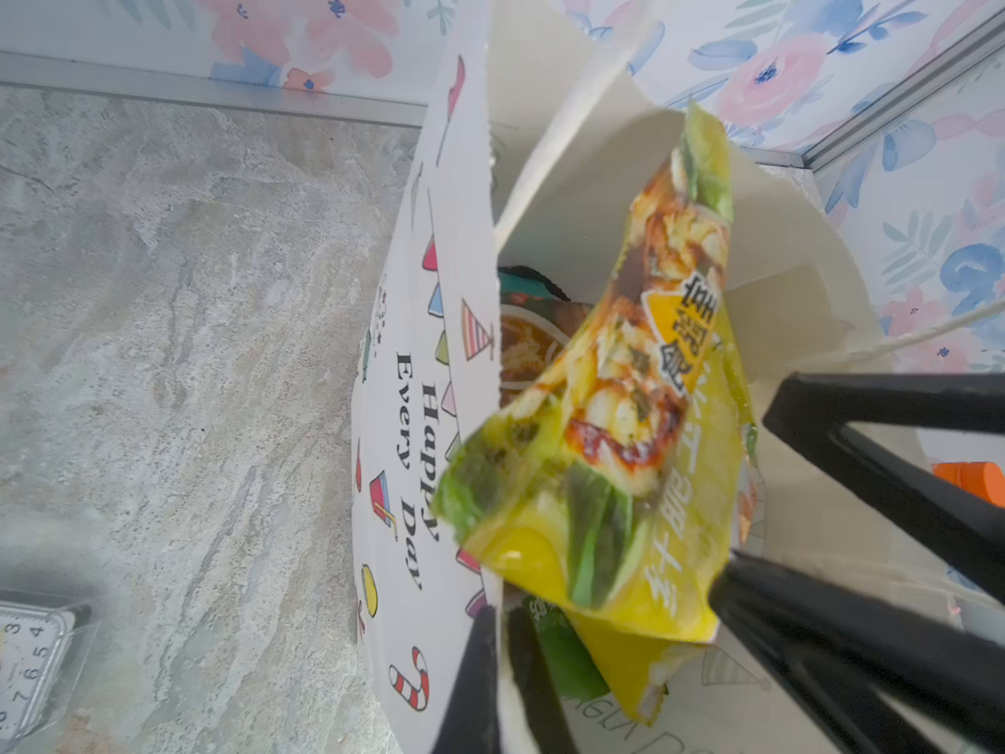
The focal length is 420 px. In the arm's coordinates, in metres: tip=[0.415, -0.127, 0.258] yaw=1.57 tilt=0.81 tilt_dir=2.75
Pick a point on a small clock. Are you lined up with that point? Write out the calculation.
Small clock: at (19, 671)
Where the gripper would land if it went straight down: (382, 546)
Gap right in the picture: about -0.177 m
Gap up in the picture: about -0.048 m
Picture right, in the arm's axes = (cos(yaw), sin(yaw)) = (cos(1.57), sin(1.57)) = (0.001, 1.000)
Picture up, in the arm's axes = (-sin(yaw), cos(yaw)) = (-1.000, 0.001)
Move = gap right * picture right + gap up * picture up = -0.177 * (0.001, 1.000) + (-0.048) * (-1.000, 0.001) = (0.048, -0.177) m
Goal = tip + move = (0.415, -0.127) + (0.048, -0.177) = (0.463, -0.304) m
Length of the move = sqrt(0.048^2 + (-0.177)^2) = 0.183 m
Lined up (within 0.02 m)? 0.183 >= 0.02, so no
